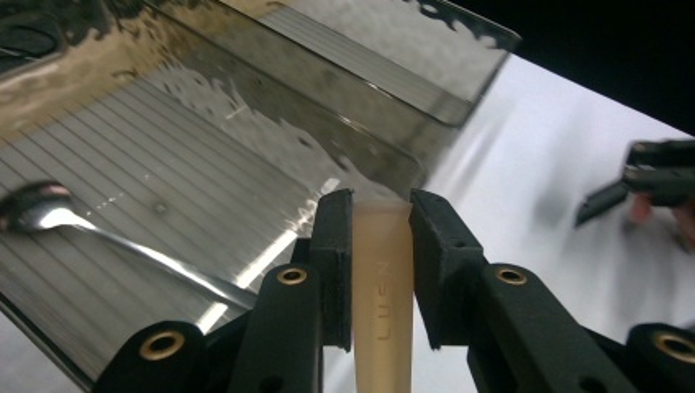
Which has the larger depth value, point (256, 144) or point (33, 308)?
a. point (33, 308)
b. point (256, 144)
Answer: b.
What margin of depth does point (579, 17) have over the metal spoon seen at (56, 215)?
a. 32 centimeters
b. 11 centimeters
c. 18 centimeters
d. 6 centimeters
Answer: a.
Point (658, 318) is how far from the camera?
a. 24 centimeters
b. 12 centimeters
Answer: a.
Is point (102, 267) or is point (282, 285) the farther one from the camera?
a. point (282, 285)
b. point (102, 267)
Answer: b.
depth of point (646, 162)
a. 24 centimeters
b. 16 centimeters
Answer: a.
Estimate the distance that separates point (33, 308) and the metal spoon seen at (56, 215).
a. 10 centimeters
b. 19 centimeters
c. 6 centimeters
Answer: c.
